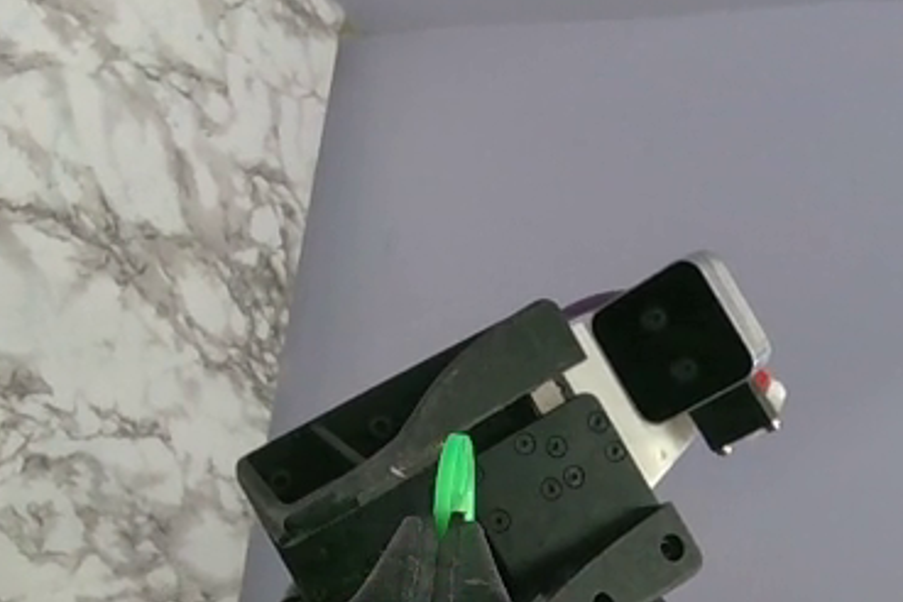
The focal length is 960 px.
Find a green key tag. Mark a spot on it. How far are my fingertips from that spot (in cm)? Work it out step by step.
Where the fingertips would meet: at (442, 544), depth ≈ 14.9 cm
Green key tag: at (458, 461), depth ≈ 15.2 cm
Forward = object depth - fingertip depth = 15.2 - 14.9 = 0.3 cm
Right of the fingertips ≈ 0.2 cm
Down from the fingertips ≈ -1.3 cm
Straight-line distance = √(forward² + right² + down²) = √(0.3² + 0.2² + (-1.3)²) = 1.3 cm
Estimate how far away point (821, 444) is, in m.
0.846
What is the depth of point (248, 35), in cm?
86.9
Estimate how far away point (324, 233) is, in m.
1.034
